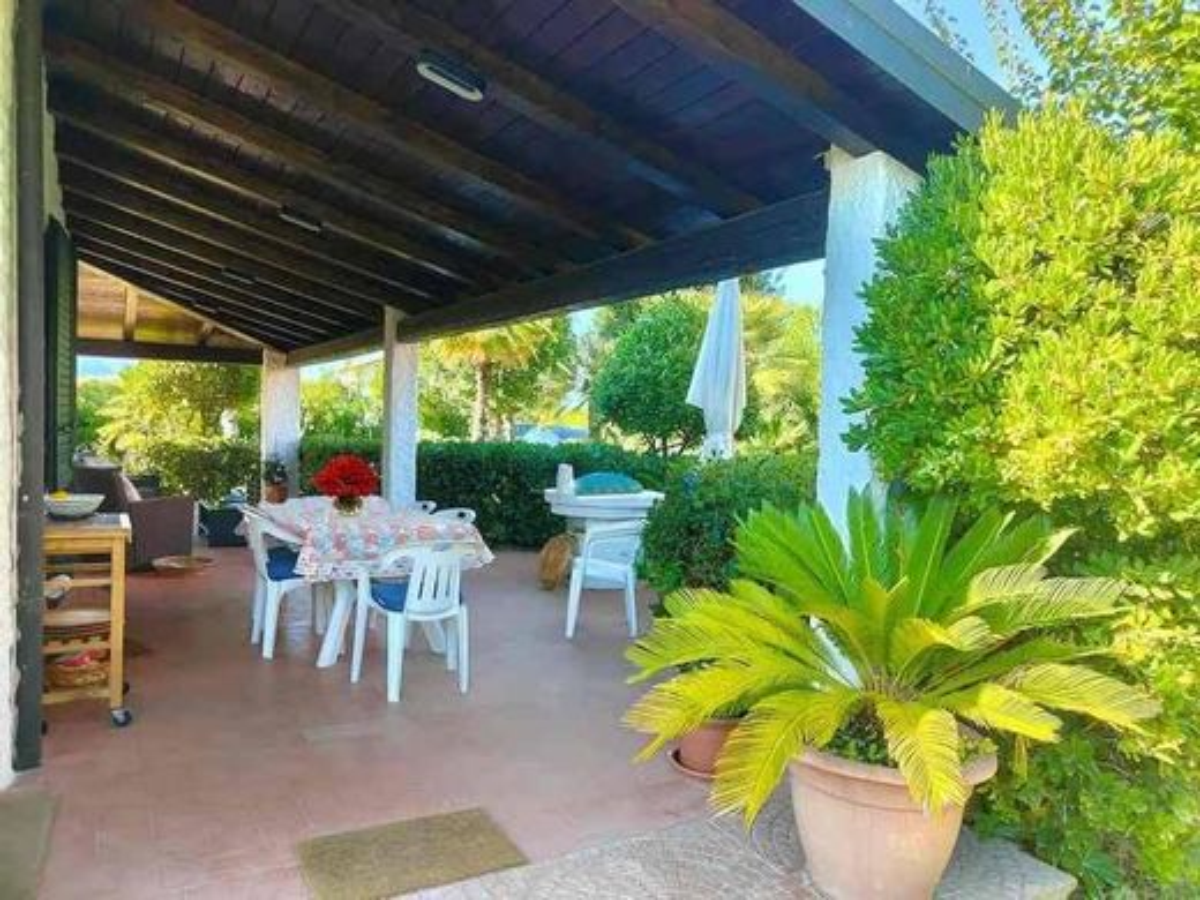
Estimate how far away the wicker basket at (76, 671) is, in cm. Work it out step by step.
Edge pixels: (44, 674), (107, 670)
Actual span ≈ 29.7 cm
Apparent span = √((107 - 44)² + (674 - 670)²) = 63 px
Focal length ≈ 840 px
Depth = focal length × actual span / apparent span = 840 × 29.7 / 63 = 396.0 cm
